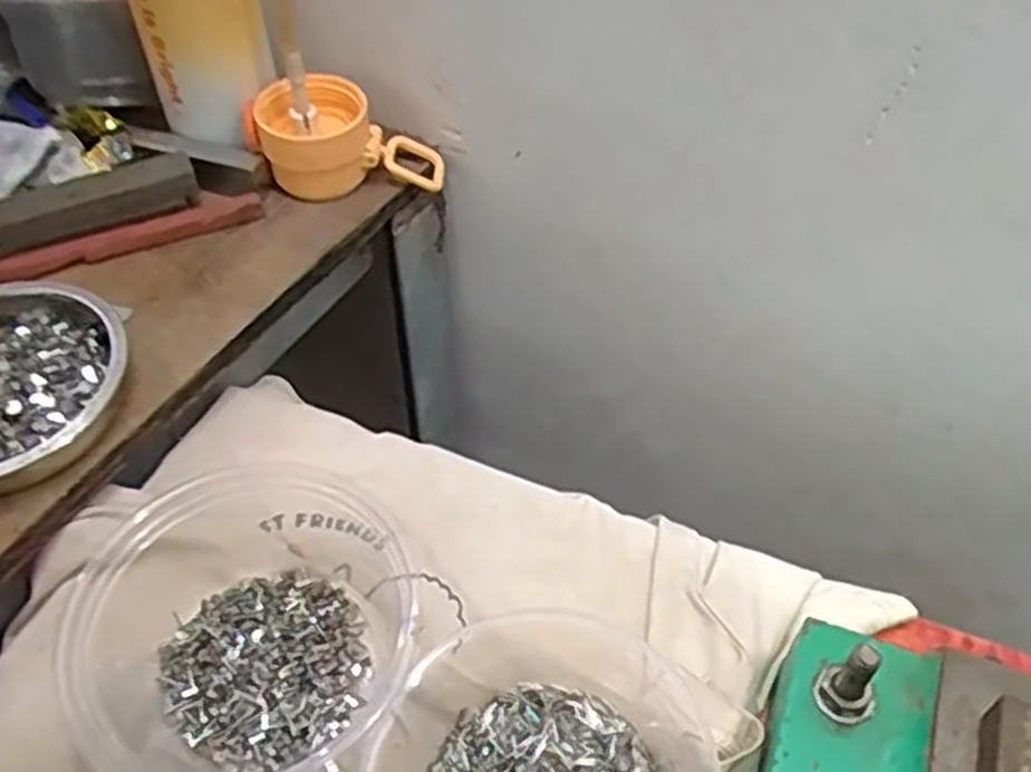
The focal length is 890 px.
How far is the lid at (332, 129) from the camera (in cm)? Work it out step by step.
Opposite edges: (270, 170), (442, 157)
Actual span ~ 10.4 cm
Span in pixels = sqrt((442 - 270)**2 + (170 - 157)**2) = 172 px
Distance = focal length * actual span / span in pixels = 890 * 10.4 / 172 = 53.8 cm
